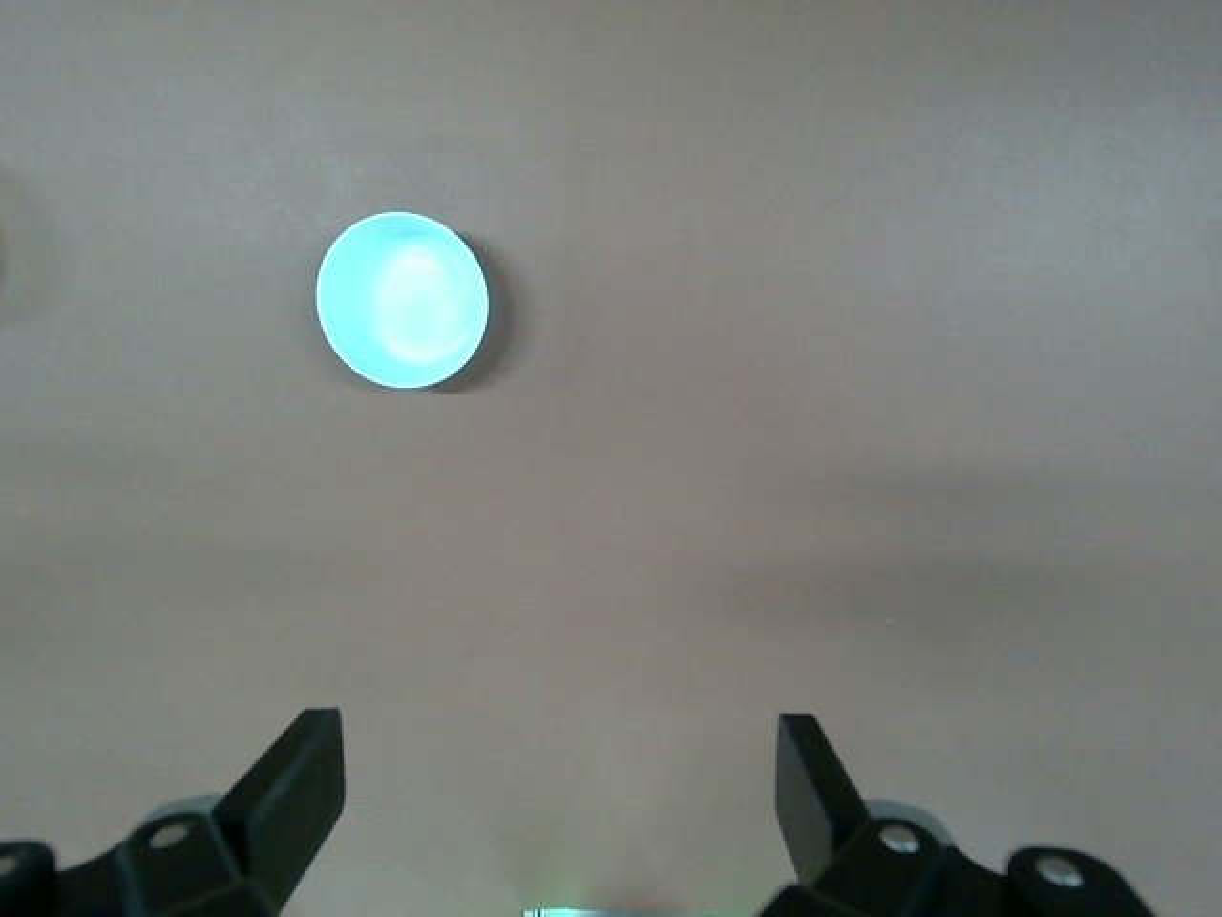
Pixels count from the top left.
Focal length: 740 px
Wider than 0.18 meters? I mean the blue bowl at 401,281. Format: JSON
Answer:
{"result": false}
